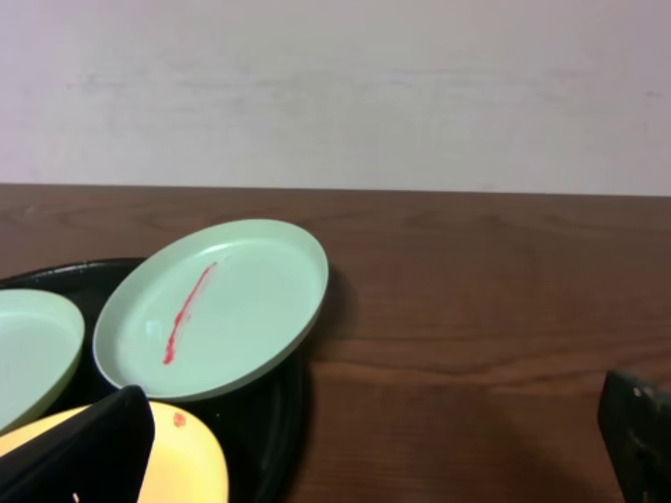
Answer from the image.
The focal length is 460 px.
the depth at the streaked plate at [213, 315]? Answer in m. 0.365 m
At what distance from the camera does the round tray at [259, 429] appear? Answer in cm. 29.0 cm
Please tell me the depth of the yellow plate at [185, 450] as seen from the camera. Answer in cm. 26.0 cm
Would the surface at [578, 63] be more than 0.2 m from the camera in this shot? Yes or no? yes
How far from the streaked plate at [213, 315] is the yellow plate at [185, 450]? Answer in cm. 12.3 cm
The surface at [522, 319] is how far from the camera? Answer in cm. 37.3 cm
